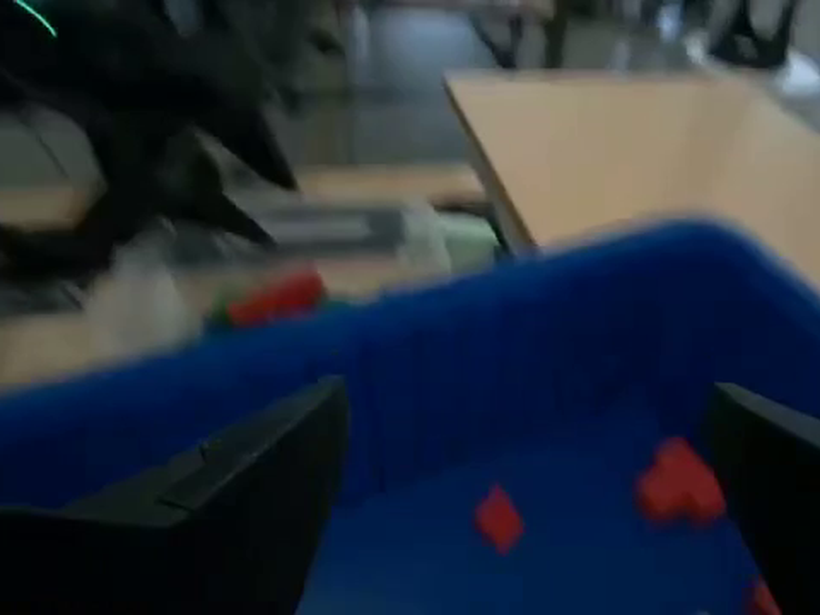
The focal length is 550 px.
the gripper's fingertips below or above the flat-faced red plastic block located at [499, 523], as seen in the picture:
above
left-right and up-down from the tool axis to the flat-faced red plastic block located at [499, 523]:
9 millimetres to the right, 258 millimetres down
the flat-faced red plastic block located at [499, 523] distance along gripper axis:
255 millimetres
